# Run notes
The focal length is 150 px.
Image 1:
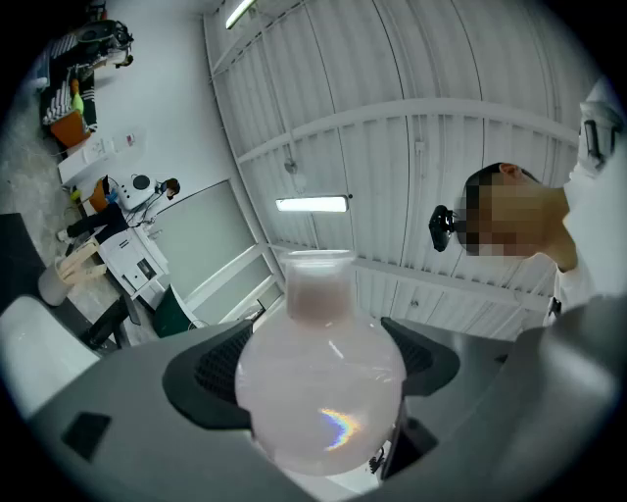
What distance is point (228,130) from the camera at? 1.89 m
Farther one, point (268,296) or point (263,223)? point (268,296)
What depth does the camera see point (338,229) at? 2.17 m
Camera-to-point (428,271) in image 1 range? 1.69 m
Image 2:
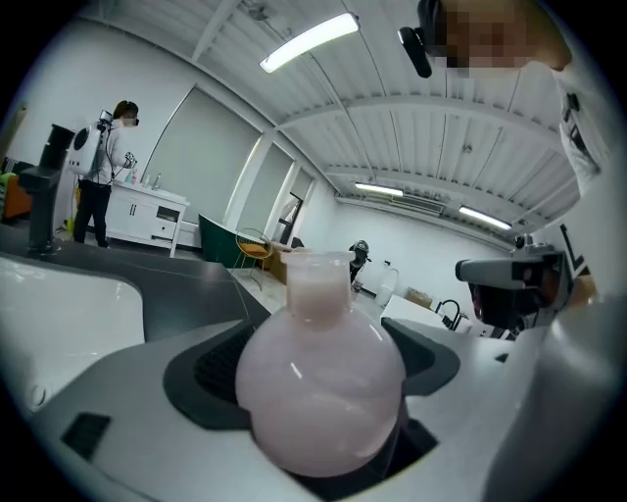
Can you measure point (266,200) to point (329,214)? 2.19 m
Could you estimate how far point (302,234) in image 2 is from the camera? 3.93 m
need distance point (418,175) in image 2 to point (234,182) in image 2 3.45 m
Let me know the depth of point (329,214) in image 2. 4.55 m
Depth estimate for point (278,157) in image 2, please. 2.75 m
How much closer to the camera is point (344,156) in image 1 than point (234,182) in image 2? 0.83 m
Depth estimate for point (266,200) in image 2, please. 2.92 m
